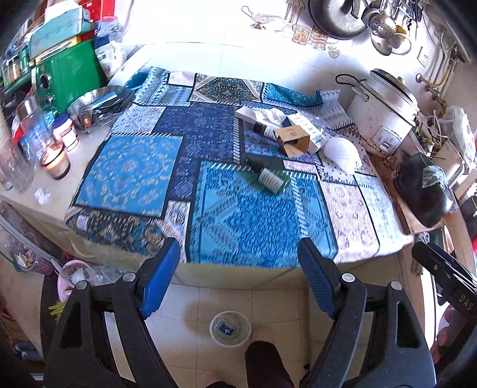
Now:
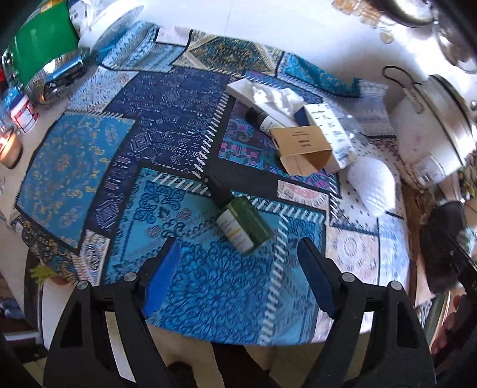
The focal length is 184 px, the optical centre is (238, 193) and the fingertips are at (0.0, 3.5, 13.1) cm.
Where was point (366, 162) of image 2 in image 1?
[333, 140]
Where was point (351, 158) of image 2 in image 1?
[323, 141]
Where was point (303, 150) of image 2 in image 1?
[293, 137]
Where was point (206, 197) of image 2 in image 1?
[246, 172]
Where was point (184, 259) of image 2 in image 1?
[244, 204]
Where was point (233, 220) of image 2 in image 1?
[269, 172]
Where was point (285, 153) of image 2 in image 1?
[285, 140]
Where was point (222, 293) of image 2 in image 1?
[272, 220]
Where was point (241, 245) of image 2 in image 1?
[276, 185]
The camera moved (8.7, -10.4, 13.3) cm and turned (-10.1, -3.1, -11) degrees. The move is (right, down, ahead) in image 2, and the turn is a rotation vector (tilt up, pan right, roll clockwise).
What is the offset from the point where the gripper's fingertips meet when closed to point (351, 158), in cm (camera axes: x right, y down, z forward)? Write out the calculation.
Match in image 1: (323, 141)
Lens distortion: large, but it has little effect on this depth
With the camera's turn undone = (323, 141) rotated by (10.1, 3.1, 11) degrees = (354, 122)
Shift in y = 122 − 158 = -36 px
Pixels from centre = 122 − 193 = -71 px
Depth = (focal length × move down − pixels from centre × move ahead) ÷ shift = (184 × (-10.4) − (-71) × 13.3) ÷ (-36) = (-1913.6 − (-944.3)) ÷ (-36) = -969.3 ÷ (-36) = 26.9 cm
Right of the camera ≈ 19.5 cm
Down from the camera ≈ -6.0 cm
From the fingertips = (right, down, depth) − fingertips = (19.5, -6.0, 26.9) − (0.0, 3.5, 13.1) = (19.5, -9.5, 13.8) cm
Would closing now pinch that exact spot? no
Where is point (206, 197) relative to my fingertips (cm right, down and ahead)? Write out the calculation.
Match in image 1: (246, 172)
Lens distortion: small
With the camera's turn undone = (246, 172) rotated by (10.1, 3.1, 11) degrees = (264, 141)
Shift in x = 264 − 206 = 58 px
Pixels from centre = 264 − 238 = 26 px
Depth = (focal length × move right − pixels from centre × move ahead) ÷ shift = (184 × 8.7 − 26 × 13.3) ÷ 58 = (1600.8 − 345.8) ÷ 58 = 1255 ÷ 58 = 21.6 cm
Right of the camera = (x − centre x) × depth ÷ focal length = (206 − 238) × 21.6 ÷ 184 = -3.8 cm
Down from the camera = (y − centre y) × depth ÷ focal length = (197 − 193) × 21.6 ÷ 184 = 0.5 cm
From the fingertips = (right, down, depth) − fingertips = (-3.8, 0.5, 21.6) − (0.0, 3.5, 13.1) = (-3.8, -3.0, 8.5) cm
Would closing now pinch that exact spot? no
